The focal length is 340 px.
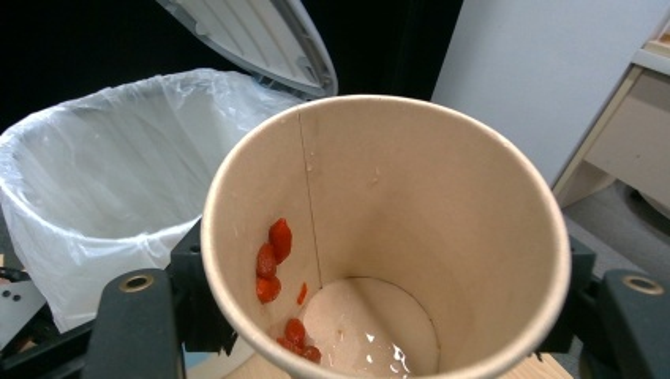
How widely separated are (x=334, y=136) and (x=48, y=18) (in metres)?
1.168

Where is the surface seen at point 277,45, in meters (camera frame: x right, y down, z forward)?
(-0.042, -0.107, 0.253)

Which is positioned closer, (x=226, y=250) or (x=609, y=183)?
(x=226, y=250)

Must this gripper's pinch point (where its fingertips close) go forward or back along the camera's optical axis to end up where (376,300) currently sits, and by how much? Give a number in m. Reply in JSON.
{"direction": "forward", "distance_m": 0.043}

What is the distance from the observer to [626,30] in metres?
1.036

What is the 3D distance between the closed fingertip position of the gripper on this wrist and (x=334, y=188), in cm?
1.7

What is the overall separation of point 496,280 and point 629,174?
4.690ft

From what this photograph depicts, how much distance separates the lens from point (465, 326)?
0.103m

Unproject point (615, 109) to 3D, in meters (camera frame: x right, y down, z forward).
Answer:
(0.932, -0.264, 1.127)

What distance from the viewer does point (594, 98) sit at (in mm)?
1155

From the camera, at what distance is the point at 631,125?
1.106m

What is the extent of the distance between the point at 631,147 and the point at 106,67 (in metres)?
1.682

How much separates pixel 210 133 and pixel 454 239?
0.984 feet

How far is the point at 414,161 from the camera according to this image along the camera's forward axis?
0.111 meters

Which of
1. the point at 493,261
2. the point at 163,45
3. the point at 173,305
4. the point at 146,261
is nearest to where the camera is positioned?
the point at 173,305

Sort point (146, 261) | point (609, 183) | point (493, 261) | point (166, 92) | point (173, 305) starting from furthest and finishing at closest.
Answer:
point (609, 183) > point (166, 92) > point (146, 261) > point (493, 261) > point (173, 305)

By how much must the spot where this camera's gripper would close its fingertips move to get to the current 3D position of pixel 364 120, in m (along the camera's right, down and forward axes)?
(0.000, -0.027, -0.009)

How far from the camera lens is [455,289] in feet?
0.383

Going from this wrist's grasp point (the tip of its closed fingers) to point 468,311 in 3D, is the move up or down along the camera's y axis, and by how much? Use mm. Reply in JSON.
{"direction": "down", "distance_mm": 30}

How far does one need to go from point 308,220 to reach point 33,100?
4.073ft

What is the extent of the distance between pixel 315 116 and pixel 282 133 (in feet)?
0.036

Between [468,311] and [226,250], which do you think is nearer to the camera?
[226,250]

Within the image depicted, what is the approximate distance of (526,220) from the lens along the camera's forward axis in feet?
0.257

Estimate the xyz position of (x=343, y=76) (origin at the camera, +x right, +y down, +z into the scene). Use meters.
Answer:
(0.047, -0.548, 1.666)

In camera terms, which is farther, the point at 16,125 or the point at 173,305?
the point at 16,125

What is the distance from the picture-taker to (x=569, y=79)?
3.954ft

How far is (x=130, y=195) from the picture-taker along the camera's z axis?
0.336 meters
